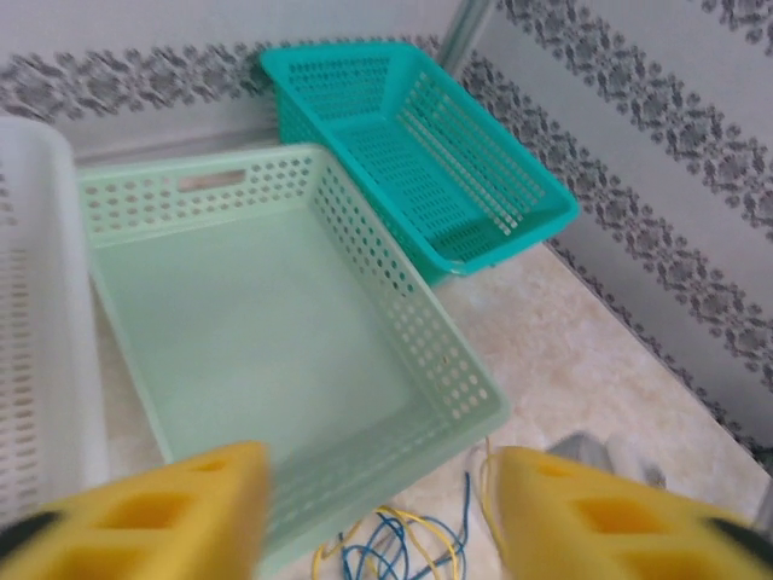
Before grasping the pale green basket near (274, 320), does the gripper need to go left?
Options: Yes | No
Yes
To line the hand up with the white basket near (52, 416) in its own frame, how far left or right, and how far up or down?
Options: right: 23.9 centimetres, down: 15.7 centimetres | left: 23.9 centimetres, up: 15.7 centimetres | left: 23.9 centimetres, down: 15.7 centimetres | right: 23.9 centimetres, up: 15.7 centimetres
left: 23.9 centimetres, down: 15.7 centimetres
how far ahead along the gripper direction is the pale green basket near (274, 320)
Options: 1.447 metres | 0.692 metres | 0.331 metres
0.331 metres
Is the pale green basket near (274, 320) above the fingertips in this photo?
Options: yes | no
yes
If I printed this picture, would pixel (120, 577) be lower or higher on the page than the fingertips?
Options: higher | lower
lower
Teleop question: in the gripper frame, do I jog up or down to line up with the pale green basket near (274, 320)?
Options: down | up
down
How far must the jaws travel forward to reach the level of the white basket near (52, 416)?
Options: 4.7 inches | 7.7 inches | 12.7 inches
7.7 inches
